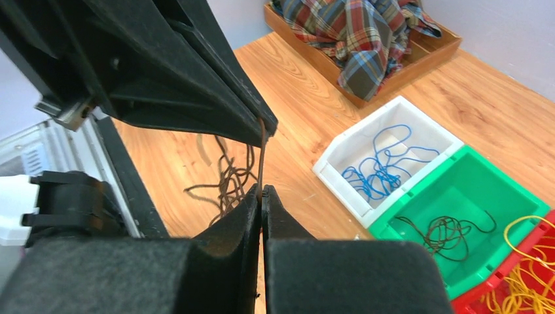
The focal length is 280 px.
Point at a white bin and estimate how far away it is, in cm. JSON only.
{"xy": [351, 146], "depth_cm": 45.5}
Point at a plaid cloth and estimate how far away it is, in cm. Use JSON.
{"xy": [357, 29], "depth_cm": 46.4}
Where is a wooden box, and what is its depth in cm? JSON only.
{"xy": [434, 50], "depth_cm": 59.4}
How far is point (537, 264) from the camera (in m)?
0.376
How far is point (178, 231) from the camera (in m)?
0.431
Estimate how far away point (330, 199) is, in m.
0.447
